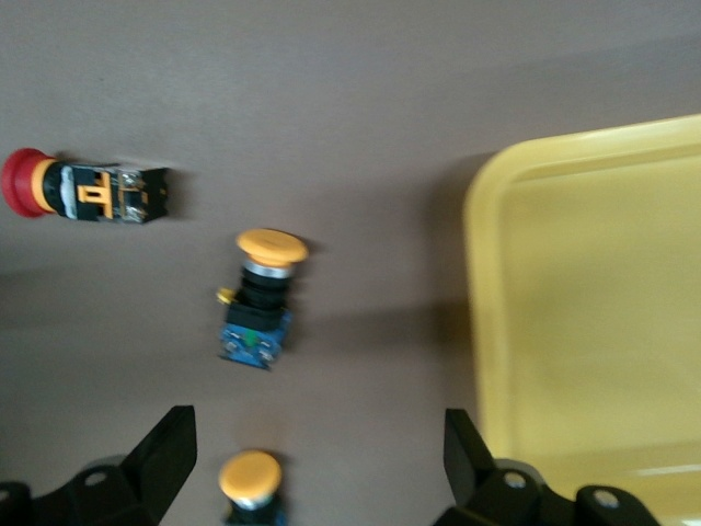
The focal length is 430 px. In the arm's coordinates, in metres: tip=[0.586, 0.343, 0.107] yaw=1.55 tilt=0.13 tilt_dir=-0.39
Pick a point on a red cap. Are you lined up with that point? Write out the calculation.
Red cap: at (22, 183)
Where the gripper would land: (342, 318)
Offset right in the picture ~ -0.169 m
Offset up in the picture ~ 0.088 m
Picture right, in the arm's axes = (cos(yaw), sin(yaw)) = (cos(1.55), sin(1.55)) = (0.021, 1.000)
Picture up, in the arm's axes = (-sin(yaw), cos(yaw)) = (-1.000, 0.021)
Move = offset right * picture right + offset up * picture up = -0.169 * (0.021, 1.000) + 0.088 * (-1.000, 0.021) = (-0.092, -0.167) m
Goal = tip + move = (0.586, 0.343) + (-0.092, -0.167) = (0.494, 0.176) m
Distance to move = sqrt((-0.092)**2 + (-0.167)**2) = 0.191 m
Lined up (within 0.02 m)? 0.191 >= 0.02, so no
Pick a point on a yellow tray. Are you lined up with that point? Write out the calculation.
Yellow tray: at (592, 308)
Where the gripper would land: (342, 318)
Offset right in the picture ~ 0.155 m
Offset up in the picture ~ 0.006 m
Picture right, in the arm's axes = (cos(yaw), sin(yaw)) = (cos(1.55), sin(1.55)) = (0.021, 1.000)
Picture up, in the arm's axes = (-sin(yaw), cos(yaw)) = (-1.000, 0.021)
Move = offset right * picture right + offset up * picture up = 0.155 * (0.021, 1.000) + 0.006 * (-1.000, 0.021) = (-0.003, 0.155) m
Goal = tip + move = (0.586, 0.343) + (-0.003, 0.155) = (0.583, 0.498) m
Distance to move = sqrt((-0.003)**2 + 0.155**2) = 0.155 m
Lined up (within 0.02 m)? 0.155 >= 0.02, so no
